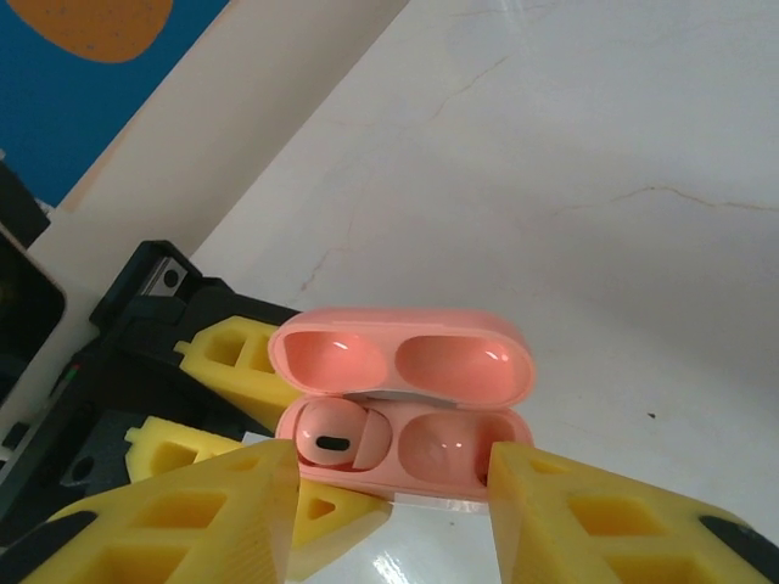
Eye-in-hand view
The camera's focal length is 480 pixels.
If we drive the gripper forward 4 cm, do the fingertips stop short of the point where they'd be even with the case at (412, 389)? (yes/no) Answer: no
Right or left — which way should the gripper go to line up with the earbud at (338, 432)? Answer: left
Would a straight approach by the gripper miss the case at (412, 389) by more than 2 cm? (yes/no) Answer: no
